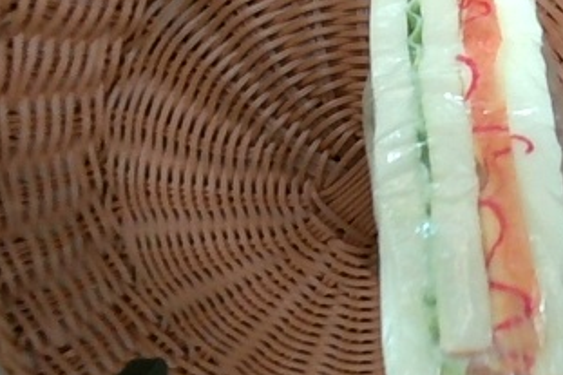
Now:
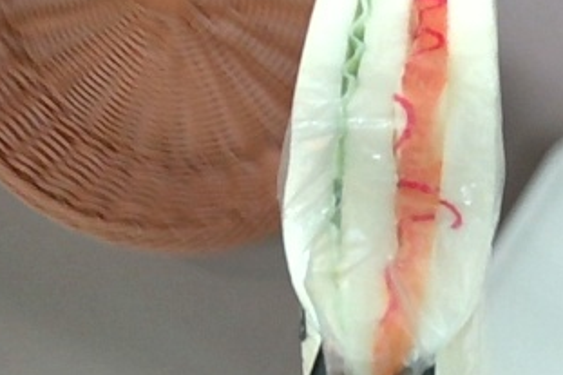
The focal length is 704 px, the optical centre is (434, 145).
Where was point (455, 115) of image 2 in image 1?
moved
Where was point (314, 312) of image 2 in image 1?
moved
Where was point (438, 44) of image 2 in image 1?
moved
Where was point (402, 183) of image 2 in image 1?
moved
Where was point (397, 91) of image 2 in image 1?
moved
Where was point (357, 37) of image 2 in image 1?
moved
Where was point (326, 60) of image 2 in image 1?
moved
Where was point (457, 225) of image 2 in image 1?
moved
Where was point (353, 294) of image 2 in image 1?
moved
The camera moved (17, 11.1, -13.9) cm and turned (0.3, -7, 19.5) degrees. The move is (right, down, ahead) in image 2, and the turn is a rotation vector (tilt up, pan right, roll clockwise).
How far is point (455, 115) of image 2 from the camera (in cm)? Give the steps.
In image 1: it moved, so can't triangulate
Depth ≈ 15.2 cm
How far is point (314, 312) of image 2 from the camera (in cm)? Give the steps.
In image 1: it moved, so can't triangulate
Depth ≈ 13.5 cm
